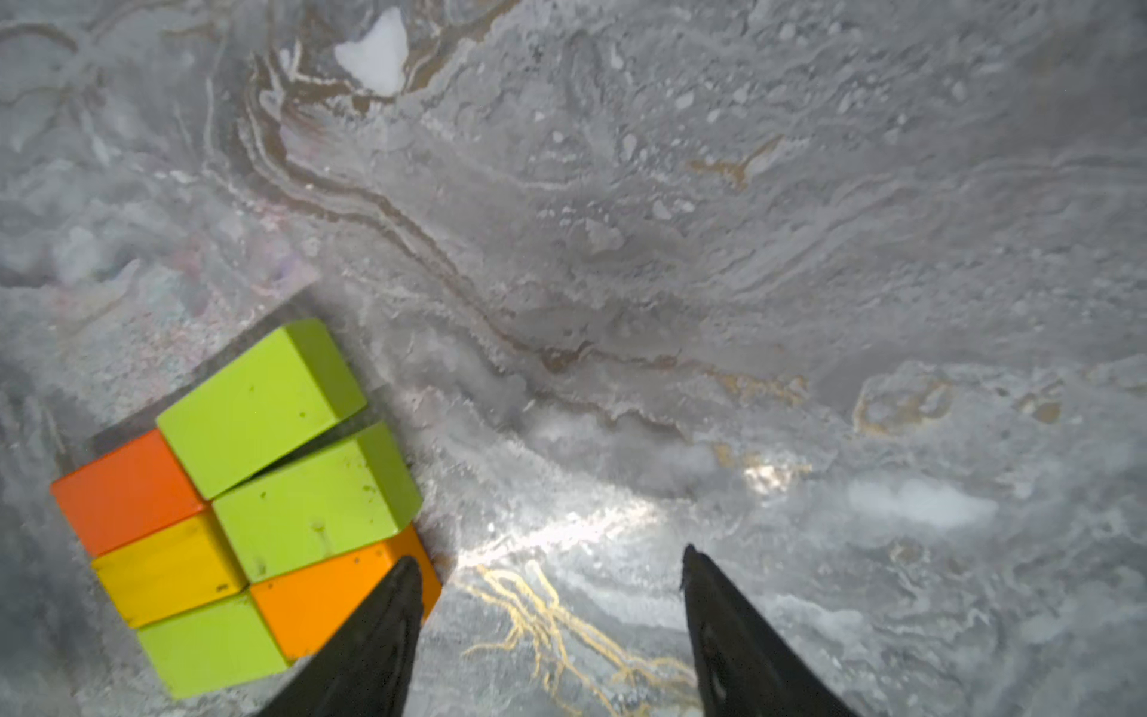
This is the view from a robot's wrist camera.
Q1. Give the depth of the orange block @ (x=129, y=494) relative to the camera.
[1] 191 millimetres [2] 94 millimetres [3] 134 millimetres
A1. 3

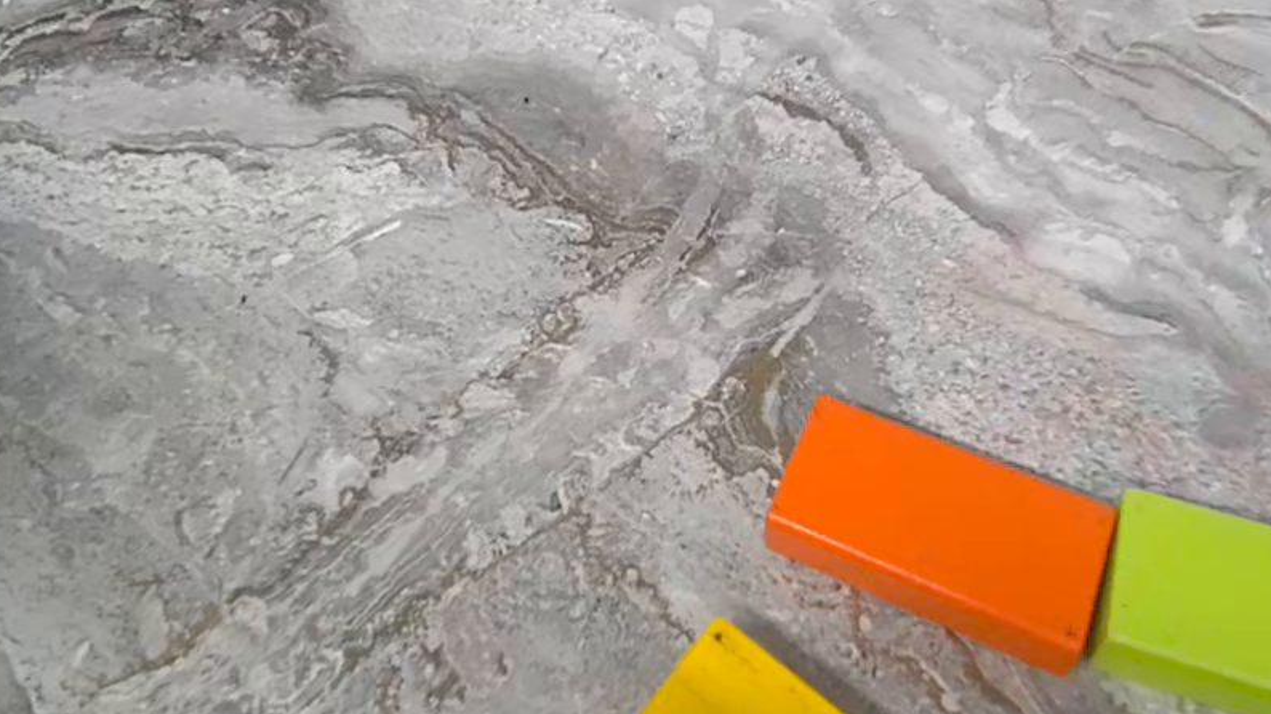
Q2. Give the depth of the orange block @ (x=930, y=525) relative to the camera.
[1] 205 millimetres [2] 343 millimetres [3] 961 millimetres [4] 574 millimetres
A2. 1

